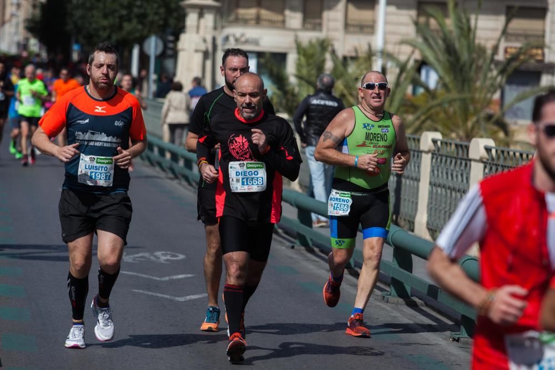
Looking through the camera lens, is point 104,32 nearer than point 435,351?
No

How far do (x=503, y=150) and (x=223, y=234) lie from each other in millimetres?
5239

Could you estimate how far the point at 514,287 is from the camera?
3420 millimetres

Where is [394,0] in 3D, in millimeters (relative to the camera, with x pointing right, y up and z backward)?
(5766, 9078, -52469)

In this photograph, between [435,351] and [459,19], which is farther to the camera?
[459,19]

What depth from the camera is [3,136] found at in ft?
101

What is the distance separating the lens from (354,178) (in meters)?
7.95

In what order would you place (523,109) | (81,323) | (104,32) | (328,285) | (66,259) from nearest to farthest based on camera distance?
(81,323), (328,285), (66,259), (523,109), (104,32)

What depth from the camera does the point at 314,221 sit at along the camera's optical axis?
14648mm

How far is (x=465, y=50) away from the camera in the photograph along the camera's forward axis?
20.4 metres

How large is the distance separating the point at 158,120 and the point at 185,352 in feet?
70.1

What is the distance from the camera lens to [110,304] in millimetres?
8562

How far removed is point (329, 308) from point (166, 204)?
25.8 feet

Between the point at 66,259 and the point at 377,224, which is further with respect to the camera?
the point at 66,259

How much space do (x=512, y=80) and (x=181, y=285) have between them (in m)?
44.9

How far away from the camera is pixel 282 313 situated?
8.58m

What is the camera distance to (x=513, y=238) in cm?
354

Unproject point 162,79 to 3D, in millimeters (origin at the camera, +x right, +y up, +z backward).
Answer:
(-4878, 4490, -45250)

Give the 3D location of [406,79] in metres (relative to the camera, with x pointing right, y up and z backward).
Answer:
(2.34, 1.92, -19.36)

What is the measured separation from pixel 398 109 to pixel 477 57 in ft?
7.85

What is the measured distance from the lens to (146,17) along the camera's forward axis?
60.3 metres

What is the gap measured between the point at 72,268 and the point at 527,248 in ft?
12.9

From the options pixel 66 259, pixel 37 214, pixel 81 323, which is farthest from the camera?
pixel 37 214
